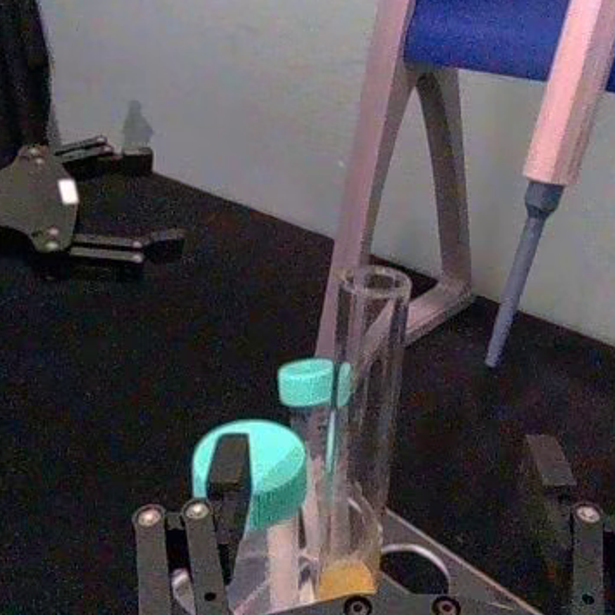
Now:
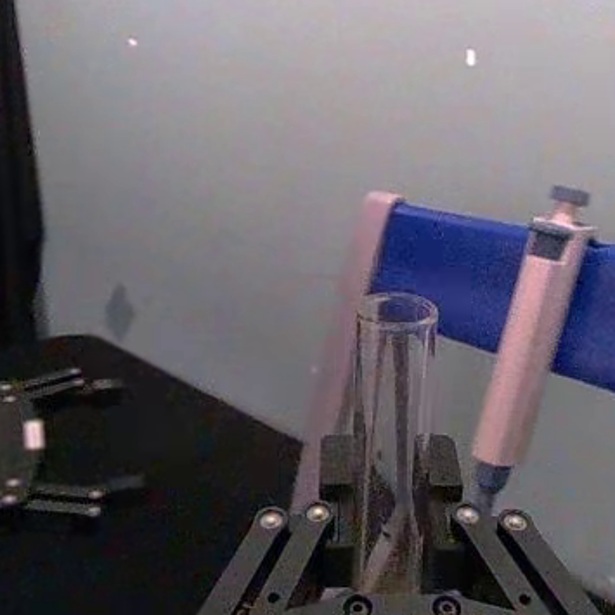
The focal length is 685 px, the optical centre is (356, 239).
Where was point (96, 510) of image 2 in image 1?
[139, 257]
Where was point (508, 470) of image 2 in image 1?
[561, 189]
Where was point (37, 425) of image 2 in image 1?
[71, 183]
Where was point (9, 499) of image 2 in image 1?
[52, 246]
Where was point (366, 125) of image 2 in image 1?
out of view
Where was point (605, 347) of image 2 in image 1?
out of view
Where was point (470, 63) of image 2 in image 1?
out of view
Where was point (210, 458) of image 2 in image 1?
[241, 253]
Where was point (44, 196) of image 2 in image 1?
[44, 16]
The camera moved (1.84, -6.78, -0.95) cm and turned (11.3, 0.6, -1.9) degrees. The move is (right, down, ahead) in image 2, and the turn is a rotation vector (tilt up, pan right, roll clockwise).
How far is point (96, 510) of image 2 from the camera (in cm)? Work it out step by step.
Same point in image 1: (139, 257)
Lens distortion: small
With the camera's turn undone = (139, 257) rotated by (-11.3, -0.6, 1.9) degrees = (123, 387)
Shift in y = 387 - 510 = -123 px
Pixels from centre = 387 - 239 = 148 px
Depth = (focal length * move down - pixels from centre * move ahead) / shift = (685 * (-6.78) - 148 * (-0.95)) / (-123) = (-4644.3 - (-140.6)) / (-123) = -4503.7 / (-123) = 36.6 cm
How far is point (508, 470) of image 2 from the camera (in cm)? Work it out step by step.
Same point in image 1: (561, 189)
Lens distortion: small
With the camera's turn undone = (561, 189) rotated by (-11.3, -0.6, 1.9) degrees = (554, 331)
Shift in y = 331 - 470 = -139 px
Pixels from centre = 331 - 239 = 92 px
Depth = (focal length * move down - pixels from centre * move ahead) / shift = (685 * (-6.78) - 92 * (-0.95)) / (-139) = (-4644.3 - (-87.4)) / (-139) = -4556.9 / (-139) = 32.8 cm
